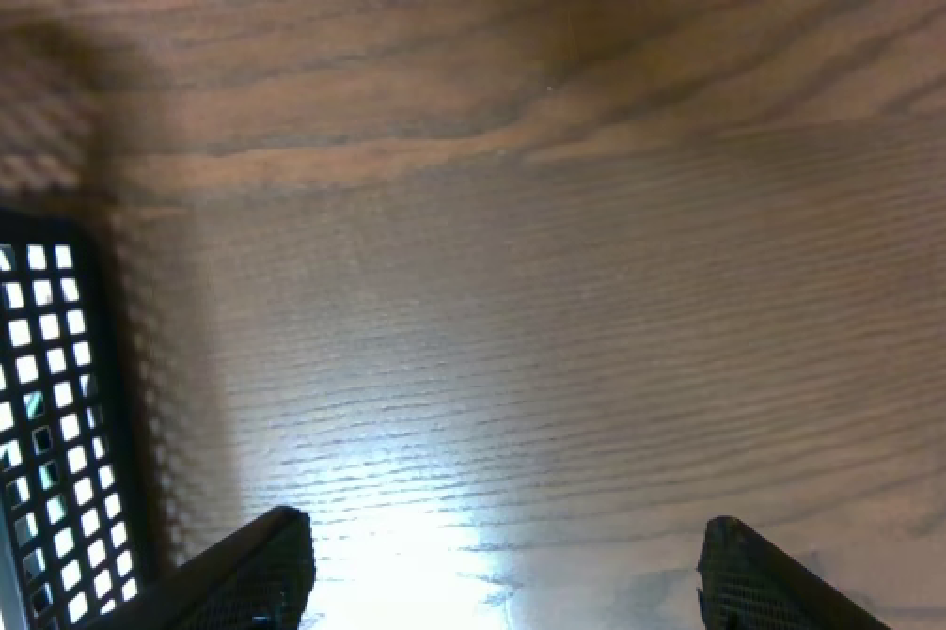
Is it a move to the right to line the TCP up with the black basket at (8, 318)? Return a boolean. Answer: False
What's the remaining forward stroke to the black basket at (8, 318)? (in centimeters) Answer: 10.5 centimeters
